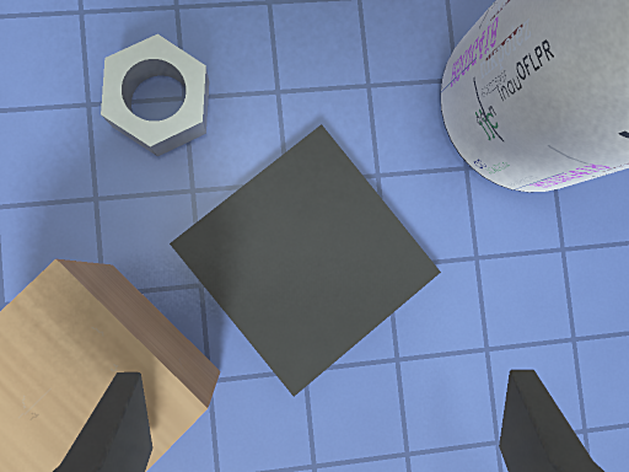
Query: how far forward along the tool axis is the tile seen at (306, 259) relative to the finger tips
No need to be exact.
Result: 6 cm
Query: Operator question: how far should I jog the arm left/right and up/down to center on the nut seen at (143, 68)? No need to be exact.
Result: left by 5 cm, then up by 5 cm
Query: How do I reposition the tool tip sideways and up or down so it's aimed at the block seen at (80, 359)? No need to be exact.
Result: left by 5 cm, then up by 0 cm
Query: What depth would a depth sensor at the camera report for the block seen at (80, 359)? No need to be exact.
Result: 12 cm
